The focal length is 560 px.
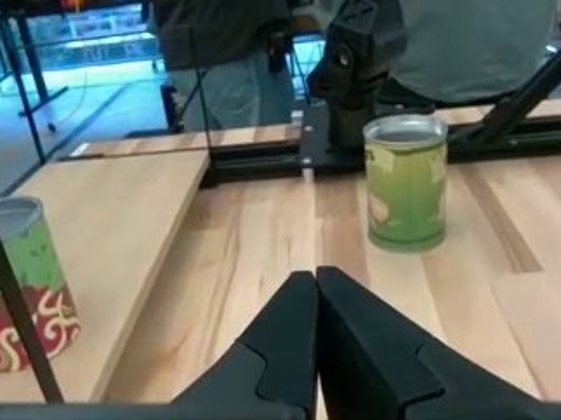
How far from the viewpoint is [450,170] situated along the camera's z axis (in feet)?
2.012

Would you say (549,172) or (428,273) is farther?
(549,172)

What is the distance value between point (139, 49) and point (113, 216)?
11.361ft

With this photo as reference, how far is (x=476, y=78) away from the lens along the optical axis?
34.33 inches

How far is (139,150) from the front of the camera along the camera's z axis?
75.9 cm

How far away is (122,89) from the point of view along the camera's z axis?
12.555 feet

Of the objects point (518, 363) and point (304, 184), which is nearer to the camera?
point (518, 363)

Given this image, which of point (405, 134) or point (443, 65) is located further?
point (443, 65)

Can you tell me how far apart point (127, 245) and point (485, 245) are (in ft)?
0.966

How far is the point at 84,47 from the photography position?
368.0cm

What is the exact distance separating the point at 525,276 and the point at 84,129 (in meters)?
3.272

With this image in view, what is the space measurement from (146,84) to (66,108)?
56.2 centimetres

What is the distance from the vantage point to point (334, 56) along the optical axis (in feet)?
1.877

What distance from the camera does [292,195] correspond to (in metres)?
0.601

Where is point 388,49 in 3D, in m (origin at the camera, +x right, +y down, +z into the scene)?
(0.107, -0.160, 0.561)

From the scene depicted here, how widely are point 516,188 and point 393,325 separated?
531 mm

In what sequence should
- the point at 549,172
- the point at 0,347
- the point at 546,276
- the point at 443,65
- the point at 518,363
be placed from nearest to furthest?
the point at 0,347, the point at 518,363, the point at 546,276, the point at 549,172, the point at 443,65

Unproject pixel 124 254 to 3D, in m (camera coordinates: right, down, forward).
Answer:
(-0.122, 0.034, 0.435)

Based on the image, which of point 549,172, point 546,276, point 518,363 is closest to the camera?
point 518,363

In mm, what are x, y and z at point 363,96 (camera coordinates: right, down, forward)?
(87, -120, 592)

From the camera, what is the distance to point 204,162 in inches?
23.41

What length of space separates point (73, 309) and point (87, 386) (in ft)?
0.205

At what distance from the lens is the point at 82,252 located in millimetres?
444
